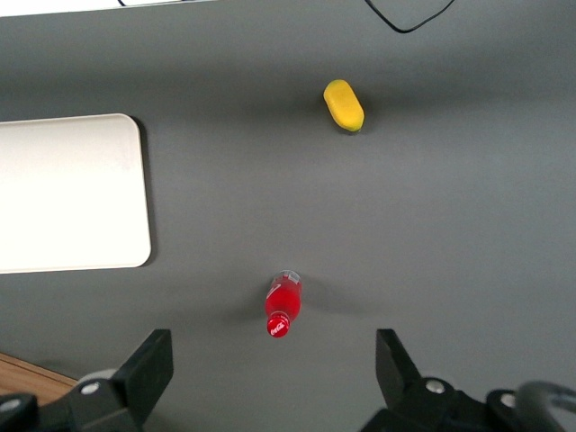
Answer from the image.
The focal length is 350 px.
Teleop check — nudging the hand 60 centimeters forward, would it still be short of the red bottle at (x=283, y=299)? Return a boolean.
false

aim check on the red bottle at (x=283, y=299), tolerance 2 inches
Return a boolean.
false

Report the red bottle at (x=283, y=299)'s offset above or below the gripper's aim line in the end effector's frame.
down by 10.4 centimeters

